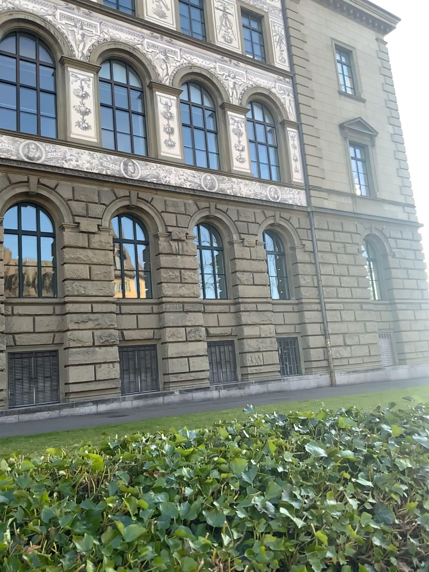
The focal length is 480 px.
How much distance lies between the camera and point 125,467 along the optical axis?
1337mm

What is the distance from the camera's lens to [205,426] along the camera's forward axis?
1.63m

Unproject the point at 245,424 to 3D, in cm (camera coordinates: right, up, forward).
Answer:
(12, -52, 171)

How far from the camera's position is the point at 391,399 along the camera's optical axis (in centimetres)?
231

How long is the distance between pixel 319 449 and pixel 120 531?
77 centimetres

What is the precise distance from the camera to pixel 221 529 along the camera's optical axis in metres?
1.11

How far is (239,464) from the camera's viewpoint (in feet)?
4.47

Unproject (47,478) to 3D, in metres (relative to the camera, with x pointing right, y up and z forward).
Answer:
(-0.43, -0.51, 1.22)

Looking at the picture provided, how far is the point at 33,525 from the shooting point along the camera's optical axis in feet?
3.32

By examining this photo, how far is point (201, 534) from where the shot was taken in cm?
109

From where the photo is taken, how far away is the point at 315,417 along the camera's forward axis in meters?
1.84

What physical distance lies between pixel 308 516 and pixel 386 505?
0.35 metres

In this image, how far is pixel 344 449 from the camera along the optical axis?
5.30 feet

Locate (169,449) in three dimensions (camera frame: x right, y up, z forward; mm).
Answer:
(-131, -508, 1428)
